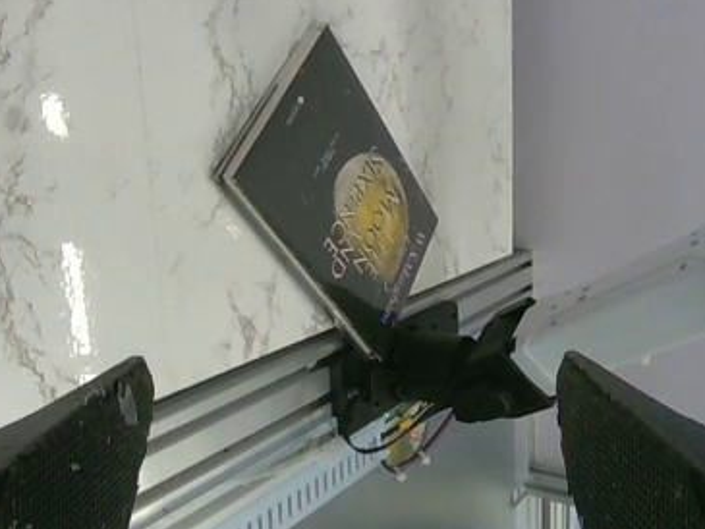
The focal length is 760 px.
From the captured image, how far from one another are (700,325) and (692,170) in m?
0.380

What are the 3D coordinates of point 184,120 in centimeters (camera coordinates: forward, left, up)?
(45.8, 10.2, 8.7)

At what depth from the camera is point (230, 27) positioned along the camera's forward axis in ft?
1.588

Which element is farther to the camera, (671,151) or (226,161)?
(671,151)

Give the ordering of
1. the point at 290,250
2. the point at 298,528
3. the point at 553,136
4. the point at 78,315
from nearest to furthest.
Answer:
the point at 78,315
the point at 290,250
the point at 298,528
the point at 553,136

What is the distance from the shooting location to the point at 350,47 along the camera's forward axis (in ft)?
1.935

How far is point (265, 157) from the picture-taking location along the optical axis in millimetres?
491

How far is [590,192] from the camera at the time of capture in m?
0.857

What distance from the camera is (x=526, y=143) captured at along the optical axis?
0.886 metres

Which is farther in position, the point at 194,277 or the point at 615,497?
the point at 194,277

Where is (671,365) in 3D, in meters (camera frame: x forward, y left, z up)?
(0.844, -0.358, -0.114)

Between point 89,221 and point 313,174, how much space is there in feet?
0.562

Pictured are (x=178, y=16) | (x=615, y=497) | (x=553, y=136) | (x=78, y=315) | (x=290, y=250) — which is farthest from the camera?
(x=553, y=136)

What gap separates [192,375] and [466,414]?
0.776ft

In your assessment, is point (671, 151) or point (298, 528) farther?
point (671, 151)

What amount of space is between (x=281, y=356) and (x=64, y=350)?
0.184 meters

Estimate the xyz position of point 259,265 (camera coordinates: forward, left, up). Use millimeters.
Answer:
(524, 64, -1)

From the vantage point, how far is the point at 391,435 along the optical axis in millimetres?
674

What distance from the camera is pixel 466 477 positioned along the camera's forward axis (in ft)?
2.664

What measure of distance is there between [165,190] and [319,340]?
194 millimetres

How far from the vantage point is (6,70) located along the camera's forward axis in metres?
0.365

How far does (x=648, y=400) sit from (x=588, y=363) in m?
0.020

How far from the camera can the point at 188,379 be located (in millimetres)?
478
